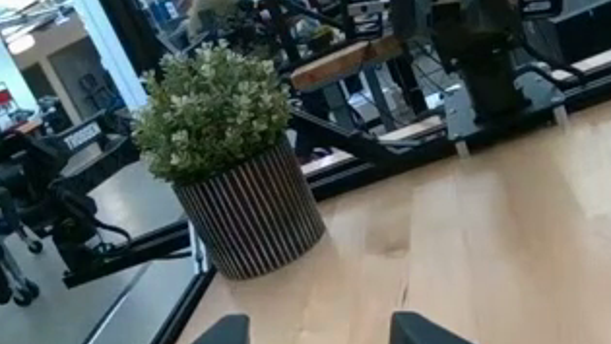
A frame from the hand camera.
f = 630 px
the spot at pixel (530, 111) z-depth (m): 0.67
the spot at pixel (30, 0) observed depth (m): 5.15
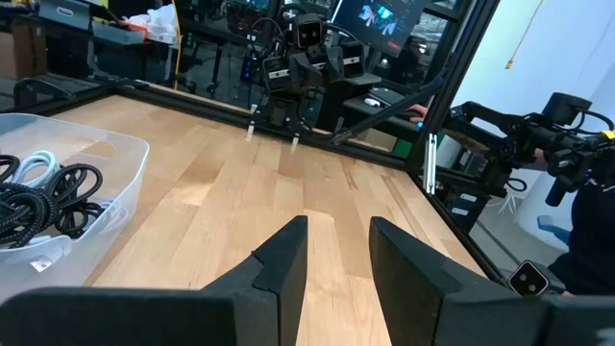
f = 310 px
the spot at pixel (204, 31) z-depth (m): 3.24
the spot at pixel (582, 25) observed depth (m): 2.56
